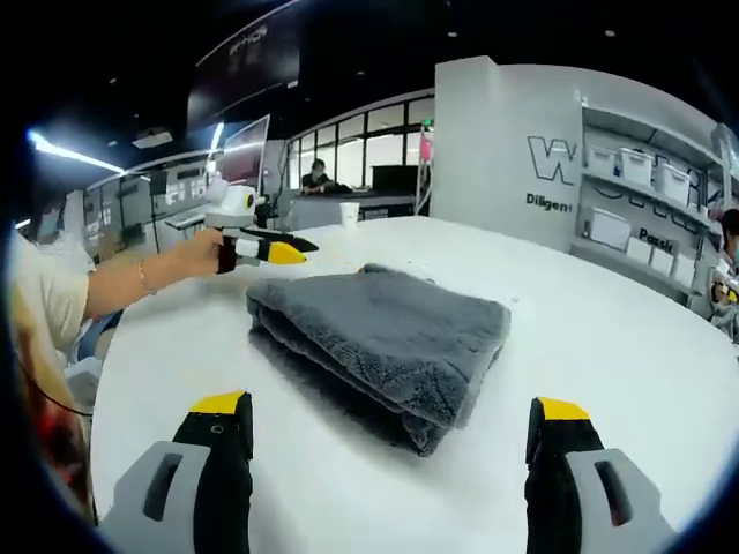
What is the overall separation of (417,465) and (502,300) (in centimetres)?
30.5

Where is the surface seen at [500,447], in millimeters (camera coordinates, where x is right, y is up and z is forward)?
(89, -121, 142)

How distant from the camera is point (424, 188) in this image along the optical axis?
2.66m

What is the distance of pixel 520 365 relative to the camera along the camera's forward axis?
0.23m

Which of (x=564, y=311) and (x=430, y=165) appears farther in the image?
(x=430, y=165)

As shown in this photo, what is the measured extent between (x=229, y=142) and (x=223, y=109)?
18.4cm

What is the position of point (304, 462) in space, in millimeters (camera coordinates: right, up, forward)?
(-54, -120, 132)

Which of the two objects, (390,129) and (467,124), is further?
(390,129)

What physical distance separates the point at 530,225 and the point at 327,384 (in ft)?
8.61

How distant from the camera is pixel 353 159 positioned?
4.43 m

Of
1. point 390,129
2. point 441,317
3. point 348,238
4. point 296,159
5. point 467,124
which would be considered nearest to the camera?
point 441,317

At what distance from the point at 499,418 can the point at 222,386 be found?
251 millimetres

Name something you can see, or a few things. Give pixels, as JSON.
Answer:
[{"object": "thick grey plush towel", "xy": [387, 339]}, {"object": "broad white worktop", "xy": [601, 335]}]

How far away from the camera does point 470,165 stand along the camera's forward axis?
2347mm

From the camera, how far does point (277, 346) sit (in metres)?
0.25

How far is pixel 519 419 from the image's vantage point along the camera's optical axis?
163 mm

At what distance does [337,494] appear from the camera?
0.11 meters

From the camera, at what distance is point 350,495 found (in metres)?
0.11
